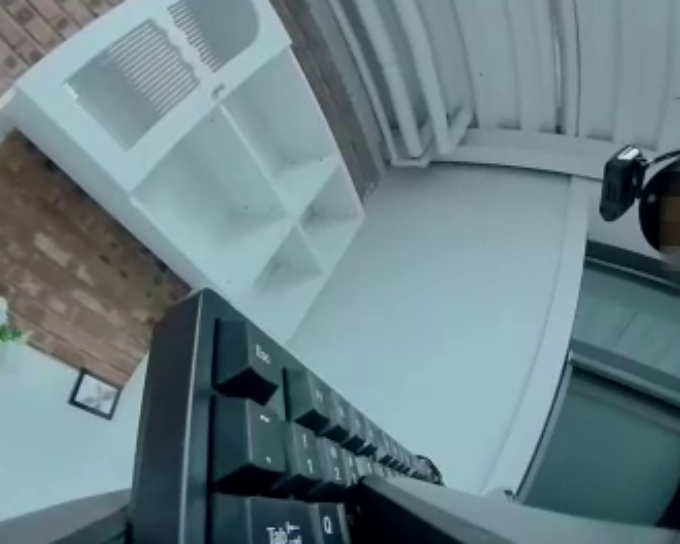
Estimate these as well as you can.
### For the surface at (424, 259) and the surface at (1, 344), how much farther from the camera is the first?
104.2 centimeters.

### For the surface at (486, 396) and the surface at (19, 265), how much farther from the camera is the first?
48.7 centimeters.

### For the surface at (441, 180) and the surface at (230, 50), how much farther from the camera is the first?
113.7 centimeters.

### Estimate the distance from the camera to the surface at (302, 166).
113.8 centimeters.

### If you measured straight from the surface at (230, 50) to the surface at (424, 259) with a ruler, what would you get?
116.3 centimeters.

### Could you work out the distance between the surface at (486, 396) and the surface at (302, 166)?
104.9 centimeters.

